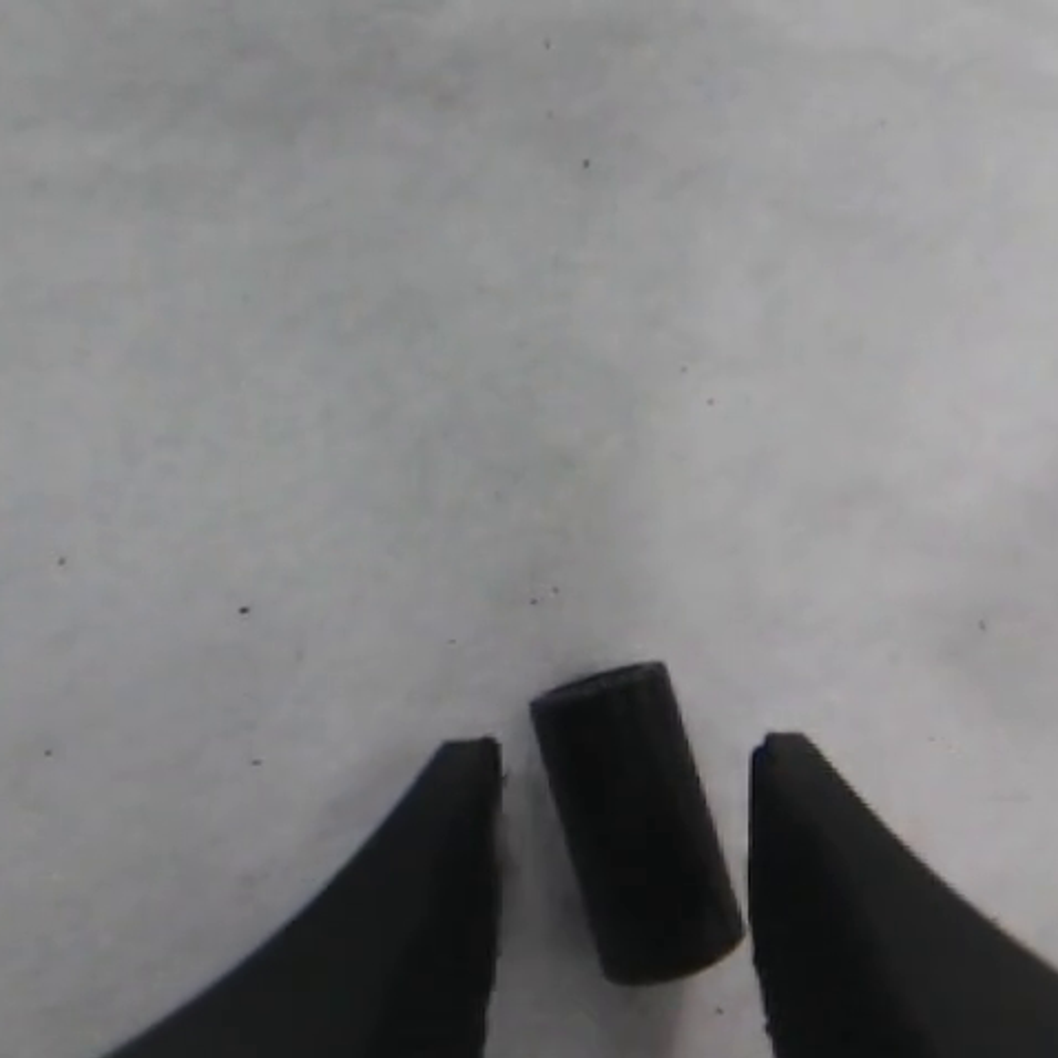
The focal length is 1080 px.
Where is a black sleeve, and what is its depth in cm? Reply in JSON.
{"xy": [634, 826], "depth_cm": 12.1}
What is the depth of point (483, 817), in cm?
9.9
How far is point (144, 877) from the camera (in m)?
0.126
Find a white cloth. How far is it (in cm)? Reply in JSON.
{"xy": [569, 333], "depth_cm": 14.2}
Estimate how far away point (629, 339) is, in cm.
14.4
